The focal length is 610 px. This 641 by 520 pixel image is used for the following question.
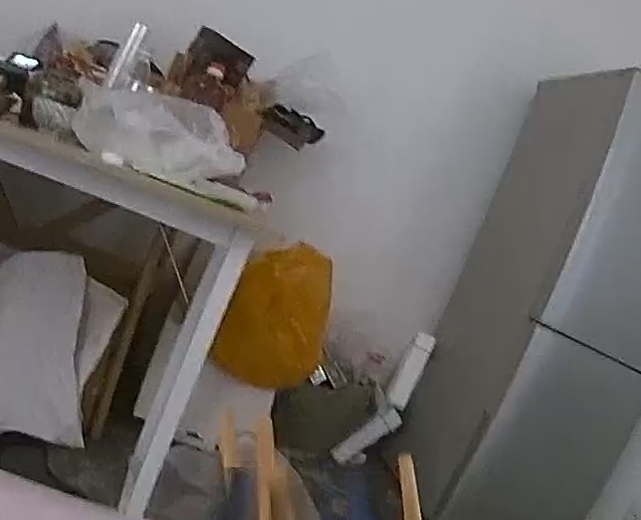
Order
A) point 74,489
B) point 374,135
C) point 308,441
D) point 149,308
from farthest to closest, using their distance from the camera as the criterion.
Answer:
point 374,135 > point 308,441 > point 149,308 > point 74,489

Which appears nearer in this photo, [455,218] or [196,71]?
[196,71]

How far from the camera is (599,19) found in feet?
7.55

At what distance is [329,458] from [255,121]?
1.16m

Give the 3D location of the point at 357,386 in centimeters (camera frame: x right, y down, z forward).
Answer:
(12.5, 41.7, 199.4)

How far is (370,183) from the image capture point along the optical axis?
220.0cm

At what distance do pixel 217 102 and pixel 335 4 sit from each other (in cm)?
99.1

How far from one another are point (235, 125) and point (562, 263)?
3.496 ft

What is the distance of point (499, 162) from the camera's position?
2.29 meters

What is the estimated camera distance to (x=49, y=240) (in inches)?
65.74

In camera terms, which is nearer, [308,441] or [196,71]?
[196,71]

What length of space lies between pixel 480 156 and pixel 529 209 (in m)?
0.35

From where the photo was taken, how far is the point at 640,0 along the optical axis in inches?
91.69

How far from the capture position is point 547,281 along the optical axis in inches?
70.46

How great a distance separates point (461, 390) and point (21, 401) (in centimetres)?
136.5

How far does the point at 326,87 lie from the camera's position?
6.630 feet

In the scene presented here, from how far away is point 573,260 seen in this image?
174.4cm

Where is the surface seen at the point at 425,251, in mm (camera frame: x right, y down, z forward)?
(393, -38, 2273)

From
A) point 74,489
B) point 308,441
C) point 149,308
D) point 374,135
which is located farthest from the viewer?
point 374,135

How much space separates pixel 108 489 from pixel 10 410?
1.012 feet

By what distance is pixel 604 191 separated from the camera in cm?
172.9

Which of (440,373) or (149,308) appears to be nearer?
(149,308)

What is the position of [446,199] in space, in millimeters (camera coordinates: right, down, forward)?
(473, -234, 2268)
